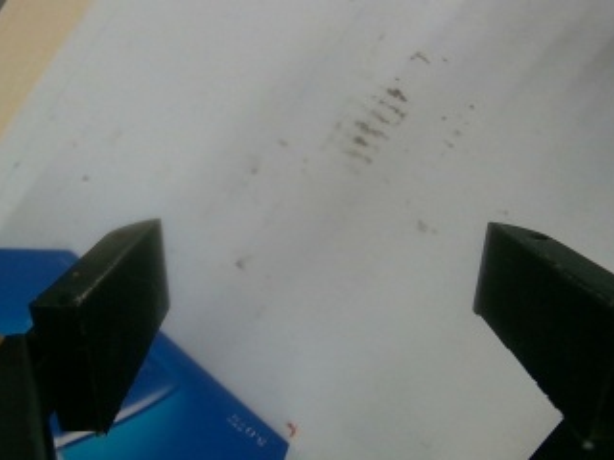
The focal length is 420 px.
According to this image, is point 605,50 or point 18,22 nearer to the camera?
point 605,50

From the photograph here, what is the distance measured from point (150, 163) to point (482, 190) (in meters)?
0.264

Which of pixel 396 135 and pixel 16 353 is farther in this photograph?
pixel 396 135

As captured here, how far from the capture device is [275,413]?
32.9cm

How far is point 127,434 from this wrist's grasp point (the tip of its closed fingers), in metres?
0.194

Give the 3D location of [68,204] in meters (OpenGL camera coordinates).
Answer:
(-0.208, 0.023, -0.349)

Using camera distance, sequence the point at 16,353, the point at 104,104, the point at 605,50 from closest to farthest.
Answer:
the point at 16,353 < the point at 605,50 < the point at 104,104

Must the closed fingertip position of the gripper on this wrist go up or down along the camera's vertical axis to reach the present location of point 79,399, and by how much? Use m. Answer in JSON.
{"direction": "down", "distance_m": 0.022}

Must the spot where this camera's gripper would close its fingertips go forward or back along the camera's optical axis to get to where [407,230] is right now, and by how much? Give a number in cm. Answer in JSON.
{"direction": "forward", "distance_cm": 20.9}

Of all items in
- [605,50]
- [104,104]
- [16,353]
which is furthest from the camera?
[104,104]

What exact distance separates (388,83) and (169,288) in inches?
9.45

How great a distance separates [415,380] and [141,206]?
0.853 feet

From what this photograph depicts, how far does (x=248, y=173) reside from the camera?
0.335 metres

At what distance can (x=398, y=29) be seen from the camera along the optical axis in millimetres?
327

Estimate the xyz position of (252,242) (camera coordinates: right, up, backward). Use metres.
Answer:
(-0.044, -0.010, -0.333)

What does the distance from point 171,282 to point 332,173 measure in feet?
0.522

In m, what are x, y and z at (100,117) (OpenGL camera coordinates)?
(-0.178, 0.097, -0.348)

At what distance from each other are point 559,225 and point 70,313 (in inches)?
13.12

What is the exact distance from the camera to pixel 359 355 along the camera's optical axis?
0.324 m

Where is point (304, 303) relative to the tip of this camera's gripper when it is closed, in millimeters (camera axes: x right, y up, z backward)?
(-5, -50, -214)

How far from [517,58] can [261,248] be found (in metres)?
0.240

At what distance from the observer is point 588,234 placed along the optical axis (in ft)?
1.023

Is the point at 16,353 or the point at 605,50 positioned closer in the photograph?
the point at 16,353

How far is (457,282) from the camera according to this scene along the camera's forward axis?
0.319 metres

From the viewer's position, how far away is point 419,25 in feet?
1.069

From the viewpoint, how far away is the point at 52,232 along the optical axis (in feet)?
1.148

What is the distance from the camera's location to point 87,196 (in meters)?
0.347
